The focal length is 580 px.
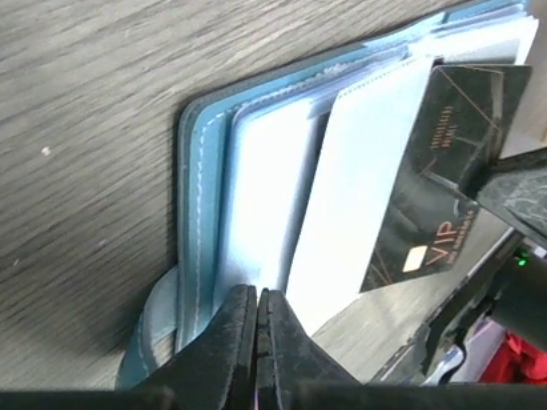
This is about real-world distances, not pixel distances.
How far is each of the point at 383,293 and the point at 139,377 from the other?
169mm

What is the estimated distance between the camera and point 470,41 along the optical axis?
175 mm

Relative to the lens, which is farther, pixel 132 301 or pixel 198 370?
pixel 132 301

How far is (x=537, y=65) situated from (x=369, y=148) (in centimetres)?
16.3

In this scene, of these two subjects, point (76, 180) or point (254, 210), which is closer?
point (76, 180)

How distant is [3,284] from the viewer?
9.7 cm

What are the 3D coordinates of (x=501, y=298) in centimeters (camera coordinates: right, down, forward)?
(17.2, 7.1, 43.5)

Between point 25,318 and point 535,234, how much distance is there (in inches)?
7.37

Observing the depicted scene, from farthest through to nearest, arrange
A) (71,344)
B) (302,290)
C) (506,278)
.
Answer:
1. (506,278)
2. (302,290)
3. (71,344)

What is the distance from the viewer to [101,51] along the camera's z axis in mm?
90

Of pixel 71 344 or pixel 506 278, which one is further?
pixel 506 278

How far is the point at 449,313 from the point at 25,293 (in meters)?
0.34

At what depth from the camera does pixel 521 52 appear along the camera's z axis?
7.83 inches

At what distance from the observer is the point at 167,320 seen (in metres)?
0.13

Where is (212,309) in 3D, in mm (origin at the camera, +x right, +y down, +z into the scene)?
(-15, 26, 142)

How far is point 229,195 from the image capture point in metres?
0.12

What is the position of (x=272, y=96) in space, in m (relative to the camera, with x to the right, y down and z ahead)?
(0.000, -0.023, 0.121)

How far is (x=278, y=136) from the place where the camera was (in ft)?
0.41

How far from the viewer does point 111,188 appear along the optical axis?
0.346 feet

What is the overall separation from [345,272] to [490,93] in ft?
0.25

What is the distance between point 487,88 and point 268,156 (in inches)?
3.99

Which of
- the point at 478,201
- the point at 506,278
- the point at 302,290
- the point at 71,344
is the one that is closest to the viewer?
the point at 71,344

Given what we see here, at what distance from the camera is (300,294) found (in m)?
0.17
